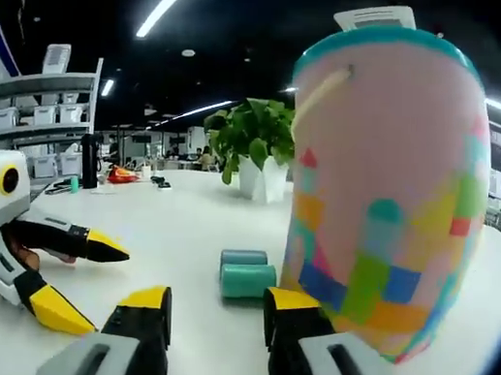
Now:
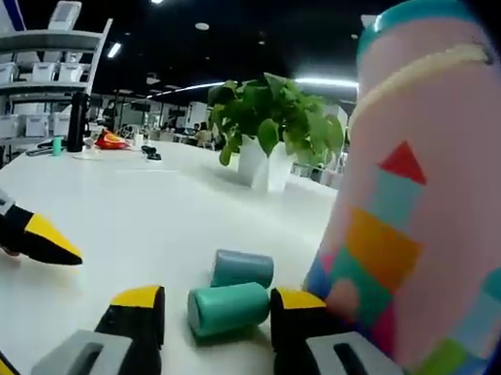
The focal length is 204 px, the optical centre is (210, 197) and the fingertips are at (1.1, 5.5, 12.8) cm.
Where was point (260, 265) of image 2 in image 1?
[256, 257]
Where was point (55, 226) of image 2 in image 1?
[106, 236]
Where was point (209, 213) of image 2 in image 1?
[216, 223]
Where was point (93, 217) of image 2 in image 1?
[124, 234]
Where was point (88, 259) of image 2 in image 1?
[131, 257]
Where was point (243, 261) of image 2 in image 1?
[243, 255]
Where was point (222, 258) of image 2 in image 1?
[226, 255]
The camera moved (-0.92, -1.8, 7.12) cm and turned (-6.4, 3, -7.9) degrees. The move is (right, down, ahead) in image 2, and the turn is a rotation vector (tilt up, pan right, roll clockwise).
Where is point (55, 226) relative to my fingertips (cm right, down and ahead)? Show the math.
Match in image 1: (106, 236)
Lens distortion: too large to triangulate
Depth ≈ 17.7 cm
Right of the camera ≈ -17.2 cm
Down from the camera ≈ 3.2 cm
From the fingertips = (right, down, depth) − fingertips = (-17.2, 3.2, 17.7) − (1.1, 5.5, 12.8) = (-18.3, -2.3, 4.9) cm
Between the fingers? no
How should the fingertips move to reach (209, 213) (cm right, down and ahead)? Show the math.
Match in image 1: (216, 223)
Lens distortion: small
Without the rotation = (216, 223) rotated by (6.4, -3, 7.9) degrees = (203, 200)
Shift in y = 200 − 213 = -13 px
Pixels from centre = 200 − 197 = 3 px
Depth = (focal length × move down − pixels from centre × move ahead) ÷ shift = (204 × (-1.8) − 3 × 7.12) ÷ (-13) = (-367.2 − 21.36) ÷ (-13) = -388.56 ÷ (-13) = 29.9 cm
Right of the camera = (x − centre x) × depth ÷ focal length = (209 − 210) × 29.9 ÷ 204 = -0.1 cm
Down from the camera = (y − centre y) × depth ÷ focal length = (213 − 197) × 29.9 ÷ 204 = 2.3 cm
From the fingertips = (right, down, depth) − fingertips = (-0.1, 2.3, 29.9) − (1.1, 5.5, 12.8) = (-1.2, -3.2, 17.1) cm
Between the fingers? no
